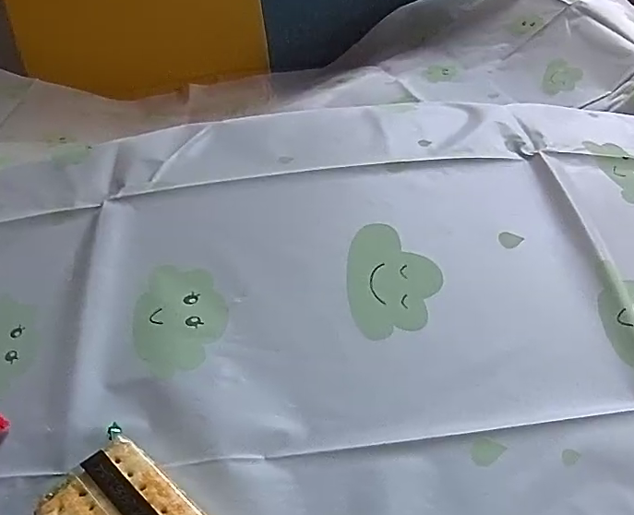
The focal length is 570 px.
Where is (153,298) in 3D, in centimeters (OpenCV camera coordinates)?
(-7.6, 1.8, 25.8)

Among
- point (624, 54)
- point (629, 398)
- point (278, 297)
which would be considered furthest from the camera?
point (624, 54)

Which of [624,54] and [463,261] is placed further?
[624,54]

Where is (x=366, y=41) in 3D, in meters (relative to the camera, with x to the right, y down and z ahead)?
(0.076, -0.313, 0.771)

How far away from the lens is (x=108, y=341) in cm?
24.1

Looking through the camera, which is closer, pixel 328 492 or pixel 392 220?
pixel 328 492

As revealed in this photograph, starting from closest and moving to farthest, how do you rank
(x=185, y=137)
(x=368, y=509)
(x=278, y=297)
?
(x=368, y=509), (x=278, y=297), (x=185, y=137)

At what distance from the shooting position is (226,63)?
810mm

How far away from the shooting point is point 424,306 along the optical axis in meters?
0.25

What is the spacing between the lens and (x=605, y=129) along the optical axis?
34.7 cm

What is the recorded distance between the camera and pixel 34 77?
78.4cm

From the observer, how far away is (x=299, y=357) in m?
0.23

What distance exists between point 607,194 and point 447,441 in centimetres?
19.0

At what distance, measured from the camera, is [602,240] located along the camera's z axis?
0.27 meters

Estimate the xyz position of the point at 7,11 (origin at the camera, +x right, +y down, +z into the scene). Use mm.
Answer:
(-440, -410, 723)

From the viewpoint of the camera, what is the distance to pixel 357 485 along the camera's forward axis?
0.19 meters

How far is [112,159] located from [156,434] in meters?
0.20

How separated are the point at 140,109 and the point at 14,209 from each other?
0.49 metres

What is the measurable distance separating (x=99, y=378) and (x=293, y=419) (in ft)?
0.29

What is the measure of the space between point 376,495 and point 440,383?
5.4 centimetres

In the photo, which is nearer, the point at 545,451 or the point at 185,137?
the point at 545,451

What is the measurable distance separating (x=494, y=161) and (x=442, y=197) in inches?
1.95

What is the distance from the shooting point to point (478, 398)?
0.21 metres
